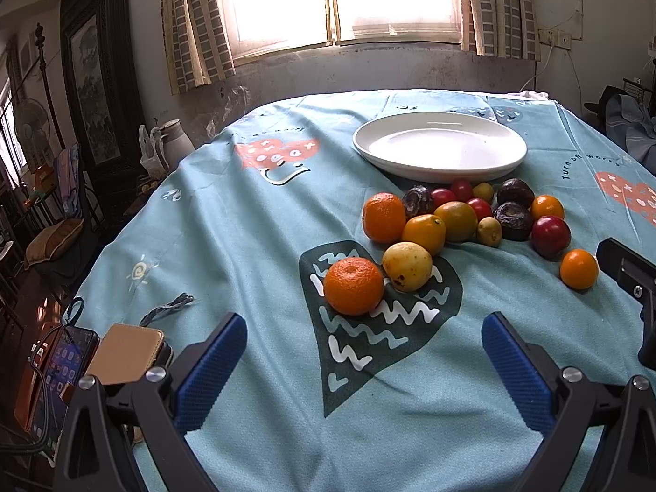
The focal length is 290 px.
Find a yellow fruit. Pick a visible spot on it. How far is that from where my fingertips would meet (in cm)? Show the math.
Where the fingertips would meet: pixel (363, 306), depth ~ 13.1 cm
Yellow fruit: pixel (407, 266), depth ~ 21.1 cm
Ahead = object depth - fingertip depth = 21.1 - 13.1 = 8.0 cm
Right of the fingertips ~ 3.2 cm
Down from the fingertips ~ -0.9 cm
Total distance = sqrt(ahead**2 + right**2 + down**2) = sqrt(8.0**2 + 3.2**2 + (-0.9)**2) = 8.7 cm
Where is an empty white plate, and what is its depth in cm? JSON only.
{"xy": [441, 146], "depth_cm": 42.5}
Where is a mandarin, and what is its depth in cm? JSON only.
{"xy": [353, 286], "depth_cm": 19.8}
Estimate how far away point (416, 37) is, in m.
0.988
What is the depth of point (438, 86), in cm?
112.4
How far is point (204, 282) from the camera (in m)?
0.243
